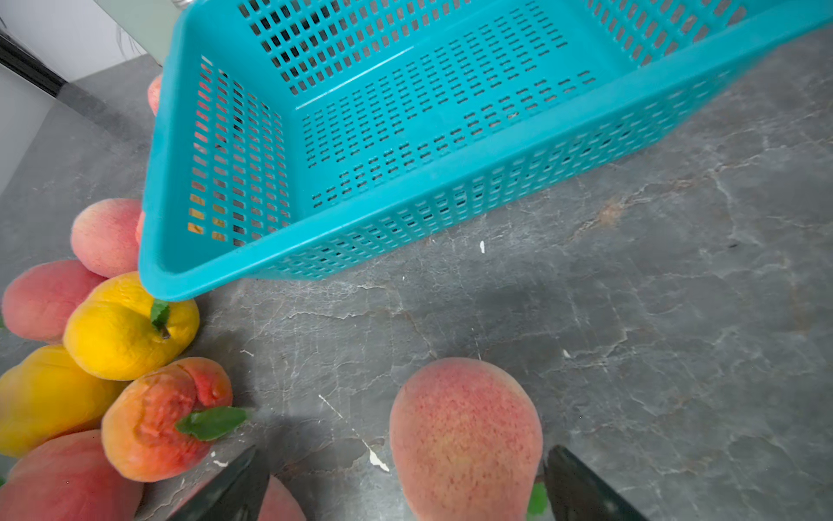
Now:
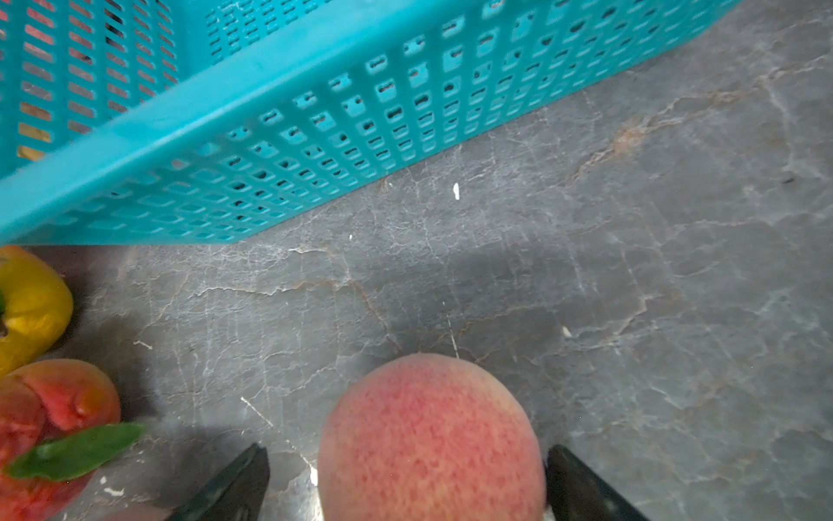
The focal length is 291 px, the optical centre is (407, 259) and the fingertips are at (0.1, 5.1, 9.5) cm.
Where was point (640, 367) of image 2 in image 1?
[623, 382]
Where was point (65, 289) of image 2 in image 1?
[197, 309]
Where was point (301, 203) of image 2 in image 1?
[370, 253]
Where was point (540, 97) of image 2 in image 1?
[542, 183]
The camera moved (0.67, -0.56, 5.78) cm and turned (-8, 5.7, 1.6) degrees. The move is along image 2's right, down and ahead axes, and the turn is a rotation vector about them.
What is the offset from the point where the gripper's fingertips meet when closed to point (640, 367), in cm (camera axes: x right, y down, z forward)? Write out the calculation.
Match in image 1: (623, 382)
Lens distortion: small
With the camera's turn undone = (623, 382) rotated by (8, -5.7, -1.6) degrees = (575, 325)
Disparity in x = 575 - 640 = -65 px
Pixels from centre = 575 - 407 = 168 px
Depth = (focal length * move right - pixels from centre * move ahead) / disparity = (291 * 0.67 - 168 * 5.78) / (-65) = (194.97 - 971.04) / (-65) = -776.07 / (-65) = 11.9 cm
Right of the camera: about 9.6 cm
Down from the camera: about 4.1 cm
From the fingertips = (right, down, depth) - fingertips = (9.6, 4.1, 11.9) - (0.1, 5.1, 9.5) = (9.5, -1.0, 2.4) cm
Is that point where the fingertips would close? no
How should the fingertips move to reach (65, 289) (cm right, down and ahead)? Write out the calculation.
Match in image 1: (197, 309)
Lens distortion: small
With the camera's turn undone = (197, 309) rotated by (8, -5.7, -1.6) degrees = (154, 277)
Disparity in x = 154 - 65 = 89 px
Pixels from centre = 154 - 407 = -253 px
Depth = (focal length * move right - pixels from centre * move ahead) / disparity = (291 * 0.67 - (-253) * 5.78) / 89 = (194.97 - (-1462.34)) / 89 = 1657.31 / 89 = 18.6 cm
Right of the camera: about -22.0 cm
Down from the camera: about 1.8 cm
From the fingertips = (right, down, depth) - fingertips = (-22.0, 1.8, 18.6) - (0.1, 5.1, 9.5) = (-22.1, -3.3, 9.1) cm
Is that point where the fingertips would close? no
